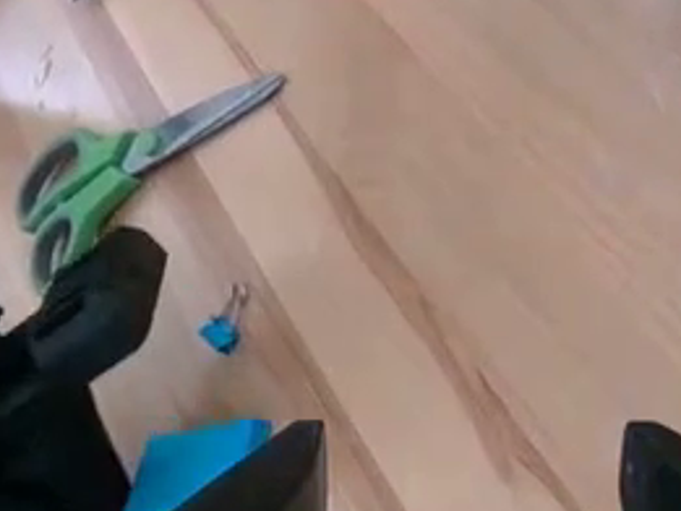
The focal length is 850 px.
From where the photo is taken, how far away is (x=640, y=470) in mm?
94

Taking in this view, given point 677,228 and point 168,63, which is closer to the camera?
point 677,228

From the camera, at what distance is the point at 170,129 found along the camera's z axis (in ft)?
1.15

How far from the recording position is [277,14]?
0.31 meters

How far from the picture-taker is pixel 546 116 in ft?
0.73

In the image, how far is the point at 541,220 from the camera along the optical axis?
220 mm

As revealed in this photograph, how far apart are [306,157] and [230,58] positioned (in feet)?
0.21

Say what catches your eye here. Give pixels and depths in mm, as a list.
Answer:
- small blue clip [223,324]: 310 mm
- green-handled scissors [113,170]: 373 mm

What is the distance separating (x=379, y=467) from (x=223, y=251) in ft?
0.36

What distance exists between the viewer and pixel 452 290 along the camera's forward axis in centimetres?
23.9

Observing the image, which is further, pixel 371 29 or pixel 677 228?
pixel 371 29

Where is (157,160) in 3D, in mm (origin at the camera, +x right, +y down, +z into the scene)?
(-74, -39, 354)

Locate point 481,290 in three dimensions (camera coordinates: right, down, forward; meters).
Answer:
(0.039, 0.010, 0.231)

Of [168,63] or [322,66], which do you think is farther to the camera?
[168,63]

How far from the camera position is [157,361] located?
348mm

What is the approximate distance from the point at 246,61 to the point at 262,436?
0.456 feet

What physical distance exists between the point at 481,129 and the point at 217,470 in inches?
6.10

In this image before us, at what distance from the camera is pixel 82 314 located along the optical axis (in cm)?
26.5
